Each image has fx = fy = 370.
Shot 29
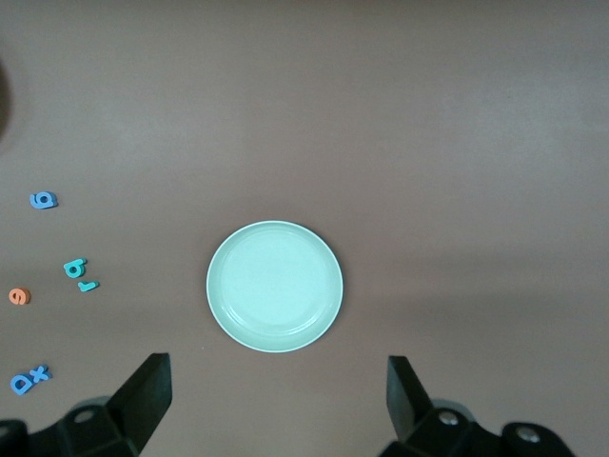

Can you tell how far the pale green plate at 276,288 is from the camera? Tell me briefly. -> 55.5 centimeters from the camera.
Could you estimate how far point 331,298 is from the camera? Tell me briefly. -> The depth is 54.5 centimeters.
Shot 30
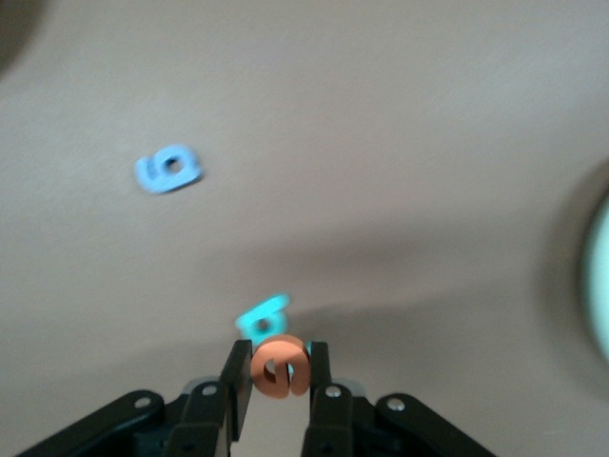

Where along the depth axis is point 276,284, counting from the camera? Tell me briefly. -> Maybe 23.8 centimeters.
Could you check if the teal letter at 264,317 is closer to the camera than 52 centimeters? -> yes
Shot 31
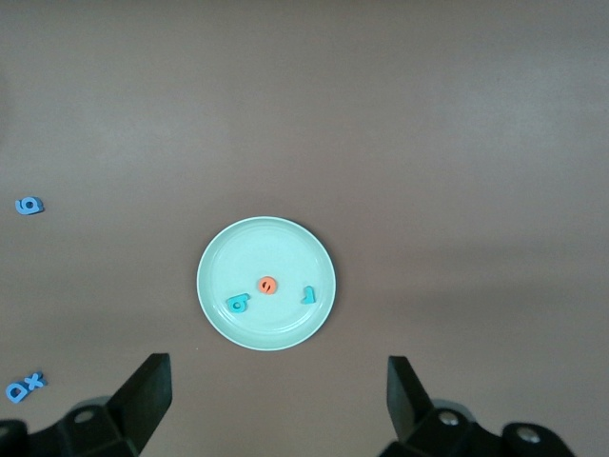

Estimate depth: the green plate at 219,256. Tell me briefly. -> Somewhere near 53.7 centimeters.
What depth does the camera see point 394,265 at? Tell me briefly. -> Around 54.2 centimeters.
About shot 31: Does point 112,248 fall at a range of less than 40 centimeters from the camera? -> no
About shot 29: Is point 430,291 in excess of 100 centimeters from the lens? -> no
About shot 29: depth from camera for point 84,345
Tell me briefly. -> It's about 57.9 centimeters away.
